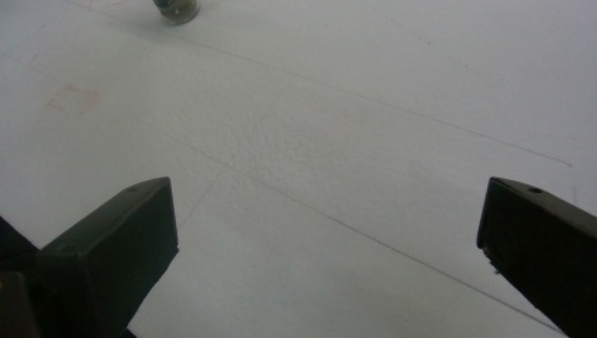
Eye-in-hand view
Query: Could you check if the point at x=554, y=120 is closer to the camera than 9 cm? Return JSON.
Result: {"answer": false}
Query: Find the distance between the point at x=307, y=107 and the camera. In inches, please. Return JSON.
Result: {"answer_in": 8.9}
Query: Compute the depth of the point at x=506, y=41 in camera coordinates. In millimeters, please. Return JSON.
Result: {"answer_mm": 232}
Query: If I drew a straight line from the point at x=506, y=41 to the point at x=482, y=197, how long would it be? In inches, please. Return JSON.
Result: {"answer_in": 5.4}
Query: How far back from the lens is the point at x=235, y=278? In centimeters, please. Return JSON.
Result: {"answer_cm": 17.4}
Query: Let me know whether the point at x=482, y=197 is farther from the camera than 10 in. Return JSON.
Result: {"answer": false}
